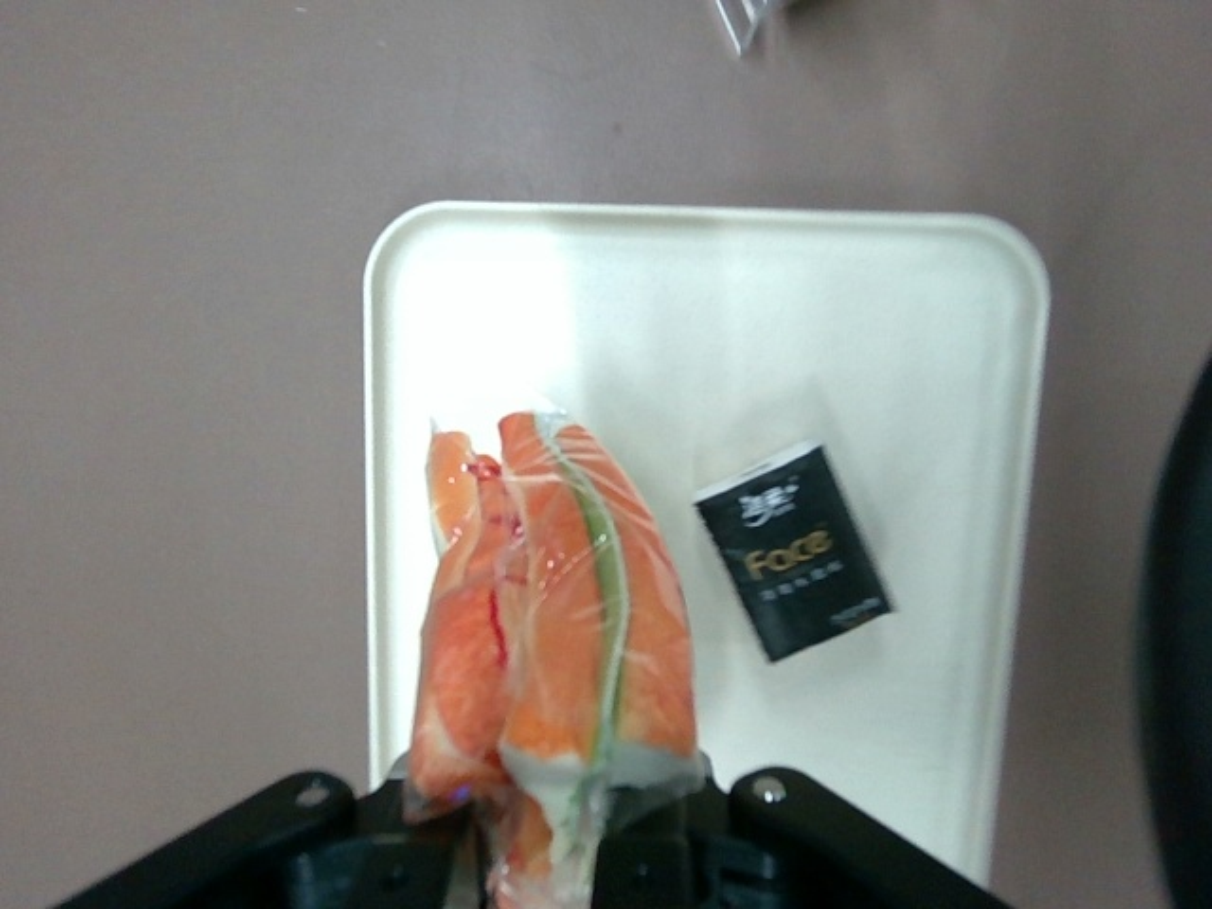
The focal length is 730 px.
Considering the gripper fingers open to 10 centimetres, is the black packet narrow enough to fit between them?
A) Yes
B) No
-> A
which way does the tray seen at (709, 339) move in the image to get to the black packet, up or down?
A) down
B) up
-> A
